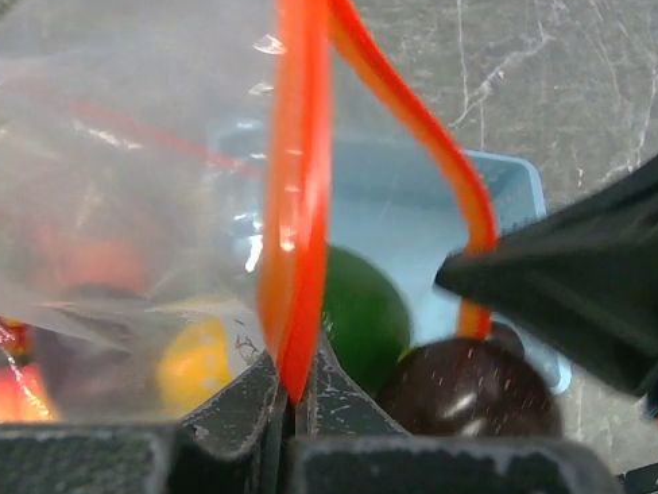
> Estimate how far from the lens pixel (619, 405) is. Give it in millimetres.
517 millimetres.
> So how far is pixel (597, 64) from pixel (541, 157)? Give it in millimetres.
192 millimetres.
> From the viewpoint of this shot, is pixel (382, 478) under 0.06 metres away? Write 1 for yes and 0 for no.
1
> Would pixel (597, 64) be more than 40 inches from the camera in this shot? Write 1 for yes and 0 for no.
0
